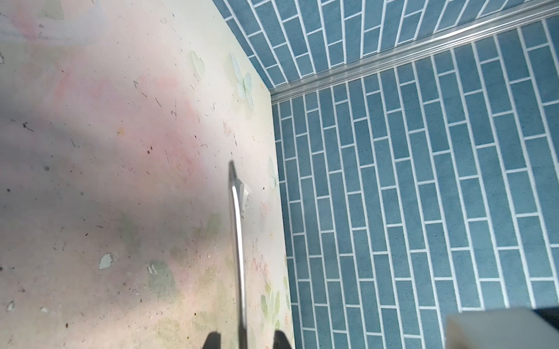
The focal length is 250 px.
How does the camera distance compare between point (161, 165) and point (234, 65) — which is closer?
point (161, 165)

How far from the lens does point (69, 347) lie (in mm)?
134

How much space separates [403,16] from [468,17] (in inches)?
6.30

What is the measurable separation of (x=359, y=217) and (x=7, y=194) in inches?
27.29

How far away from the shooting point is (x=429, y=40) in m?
0.708

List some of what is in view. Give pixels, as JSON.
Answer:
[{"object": "orange-and-black-handled screwdriver", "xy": [236, 244]}]

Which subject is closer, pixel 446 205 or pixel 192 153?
pixel 192 153

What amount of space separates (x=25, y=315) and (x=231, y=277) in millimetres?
261

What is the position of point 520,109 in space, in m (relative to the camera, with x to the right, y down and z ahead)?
(0.524, -0.130, 0.650)

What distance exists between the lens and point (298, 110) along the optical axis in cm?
80.8

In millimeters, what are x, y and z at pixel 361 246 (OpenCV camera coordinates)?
(215, 185, 683)

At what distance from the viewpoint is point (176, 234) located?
9.96 inches

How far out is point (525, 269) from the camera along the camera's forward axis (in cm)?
58.9

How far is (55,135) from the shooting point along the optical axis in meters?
0.152

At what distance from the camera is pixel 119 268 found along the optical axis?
0.180 metres

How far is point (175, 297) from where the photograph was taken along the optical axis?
23.4cm

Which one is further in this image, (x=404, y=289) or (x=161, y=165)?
(x=404, y=289)

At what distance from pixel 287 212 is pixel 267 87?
0.348 meters
